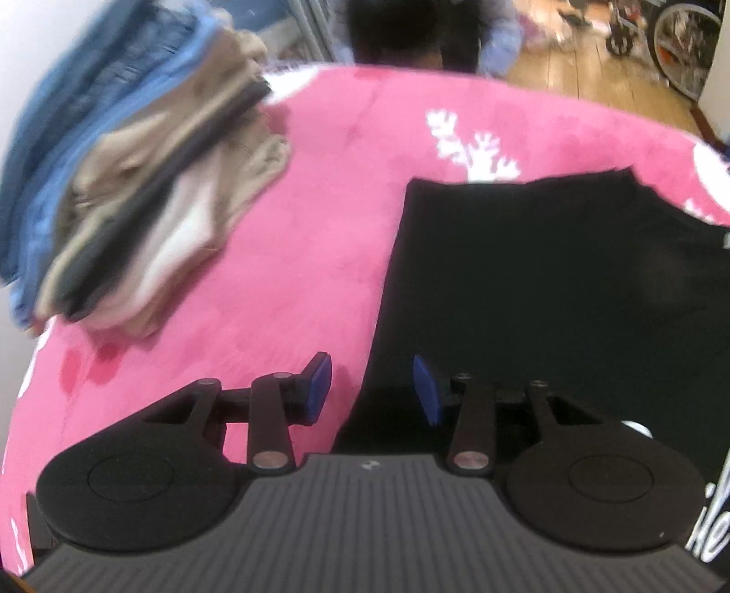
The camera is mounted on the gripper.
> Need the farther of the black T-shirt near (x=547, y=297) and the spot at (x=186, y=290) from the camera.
The more distant is the spot at (x=186, y=290).
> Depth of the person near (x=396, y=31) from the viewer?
It's 51.7 cm away.
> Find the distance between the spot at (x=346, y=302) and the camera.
Approximately 23.1 cm.
